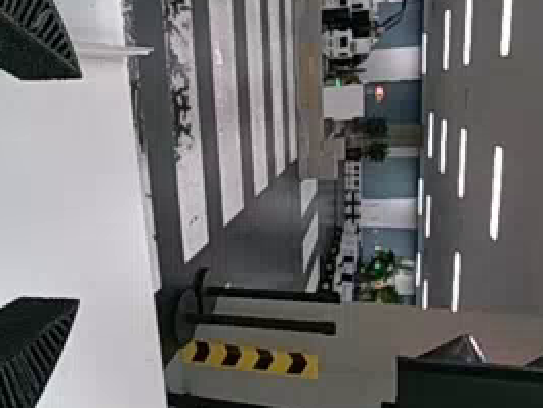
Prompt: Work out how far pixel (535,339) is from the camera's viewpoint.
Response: about 8.8 feet

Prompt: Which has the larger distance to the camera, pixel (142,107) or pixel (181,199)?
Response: pixel (181,199)

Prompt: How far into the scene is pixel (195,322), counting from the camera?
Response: about 8.6 feet

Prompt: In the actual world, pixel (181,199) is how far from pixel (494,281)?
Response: about 16.7 feet

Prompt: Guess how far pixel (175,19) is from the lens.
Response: about 8.1 feet

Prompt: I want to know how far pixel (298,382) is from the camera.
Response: about 8.2 feet

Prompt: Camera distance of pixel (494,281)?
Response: about 20.2 feet

